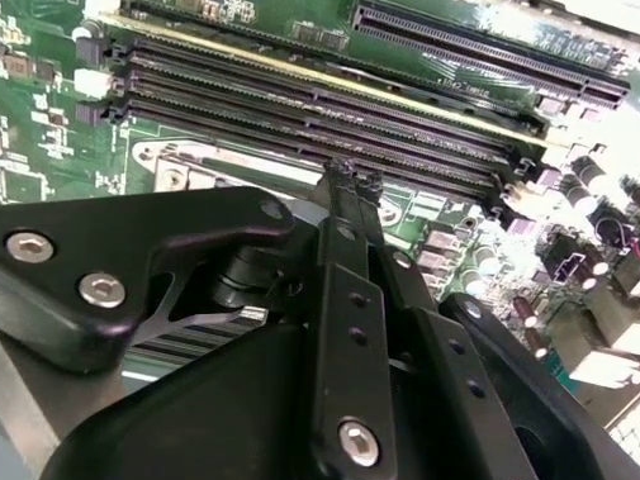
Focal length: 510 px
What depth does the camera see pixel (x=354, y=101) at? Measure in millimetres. 164
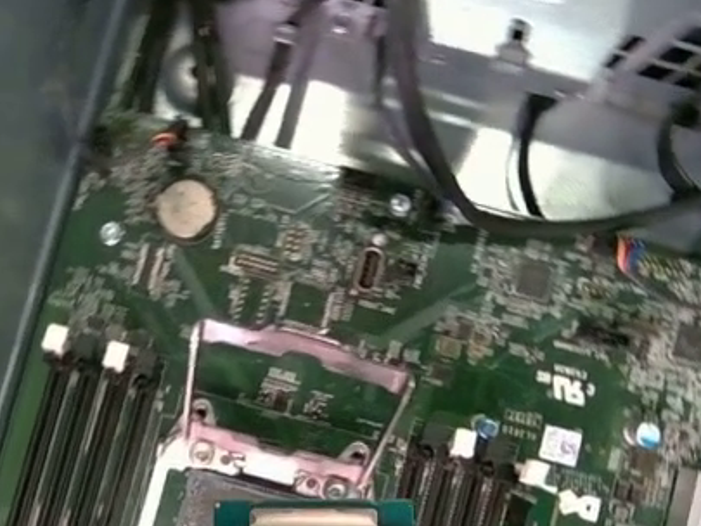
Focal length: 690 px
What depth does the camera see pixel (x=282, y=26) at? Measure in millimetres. 263
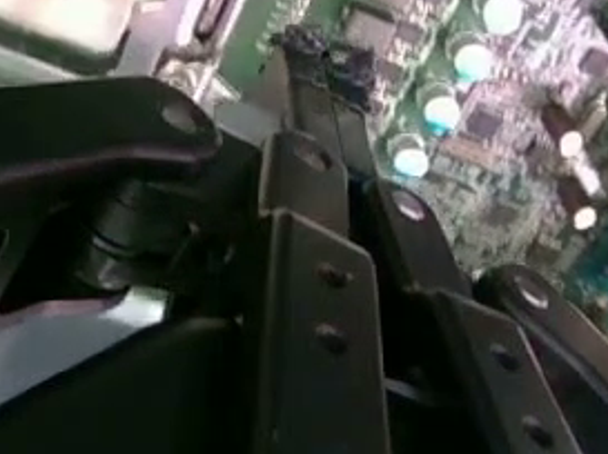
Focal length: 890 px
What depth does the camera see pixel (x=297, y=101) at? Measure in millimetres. 138
